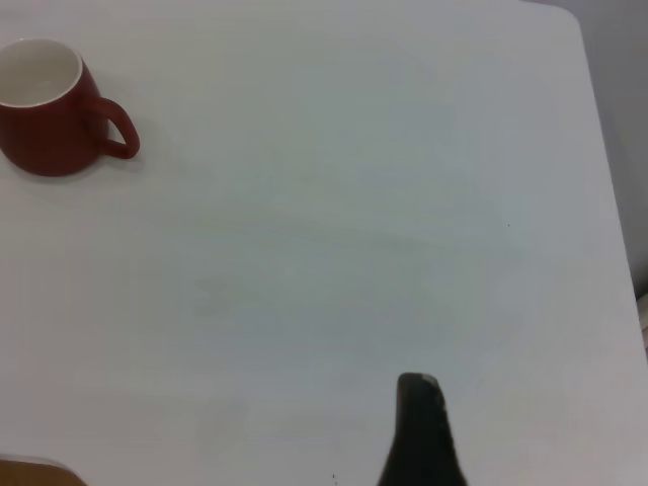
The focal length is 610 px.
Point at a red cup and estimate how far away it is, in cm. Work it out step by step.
Position in the image: (55, 115)
Endpoints: (69, 48), (69, 173)
Size in pixels = 173 - 48 = 125 px
Real size ≈ 10.6 cm
Depth = focal length × real size / size in pixels = 610 × 10.6 / 125 = 51.7 cm
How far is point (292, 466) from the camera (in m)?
0.445
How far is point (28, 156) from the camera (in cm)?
52.3
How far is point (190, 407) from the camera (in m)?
0.460
